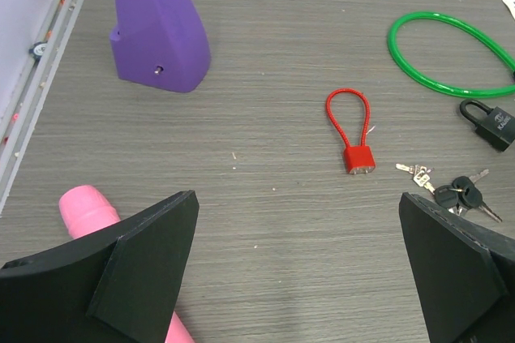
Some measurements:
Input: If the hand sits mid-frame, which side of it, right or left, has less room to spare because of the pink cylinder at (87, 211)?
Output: Left.
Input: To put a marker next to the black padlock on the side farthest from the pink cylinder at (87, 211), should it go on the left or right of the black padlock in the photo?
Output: Right.
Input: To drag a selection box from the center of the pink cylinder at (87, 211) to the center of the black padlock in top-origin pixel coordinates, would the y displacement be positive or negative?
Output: Negative.
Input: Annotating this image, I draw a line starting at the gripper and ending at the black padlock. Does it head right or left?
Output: Right.
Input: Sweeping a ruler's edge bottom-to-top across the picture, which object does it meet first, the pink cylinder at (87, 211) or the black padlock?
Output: The pink cylinder.
